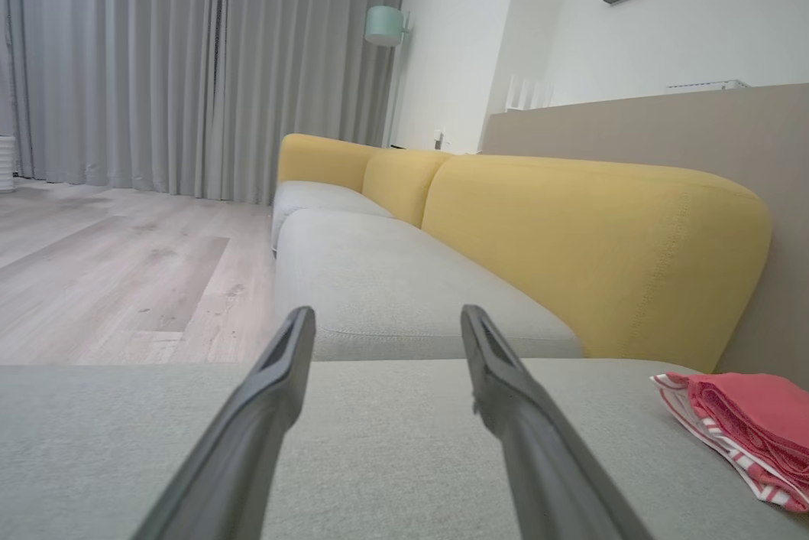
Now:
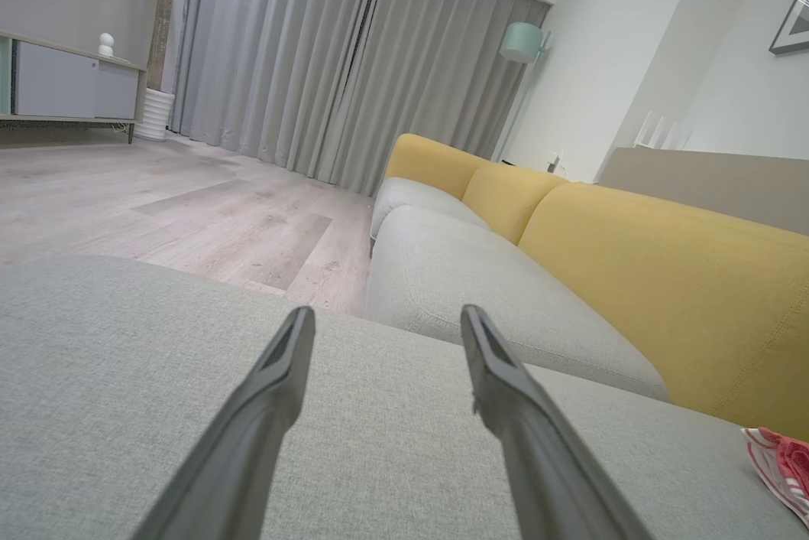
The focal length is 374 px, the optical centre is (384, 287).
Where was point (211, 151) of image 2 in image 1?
[76, 190]
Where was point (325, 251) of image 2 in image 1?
[225, 275]
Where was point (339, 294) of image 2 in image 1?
[248, 320]
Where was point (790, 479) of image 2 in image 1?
[706, 420]
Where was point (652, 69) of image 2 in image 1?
[507, 35]
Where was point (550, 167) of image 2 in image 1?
[437, 145]
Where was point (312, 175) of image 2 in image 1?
[200, 195]
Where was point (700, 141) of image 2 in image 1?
[562, 96]
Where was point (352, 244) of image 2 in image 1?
[256, 260]
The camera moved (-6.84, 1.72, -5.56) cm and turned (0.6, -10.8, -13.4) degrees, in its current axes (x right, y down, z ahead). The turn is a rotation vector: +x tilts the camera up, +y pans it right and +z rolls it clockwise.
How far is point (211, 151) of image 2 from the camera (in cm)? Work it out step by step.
In image 1: (76, 190)
Lens distortion: too large to triangulate
Estimated depth: about 322.1 cm
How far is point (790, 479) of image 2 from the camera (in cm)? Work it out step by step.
In image 1: (706, 420)
Lens distortion: too large to triangulate
Estimated depth: about 33.8 cm
